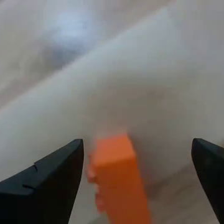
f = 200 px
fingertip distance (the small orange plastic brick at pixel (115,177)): 2.4 centimeters.
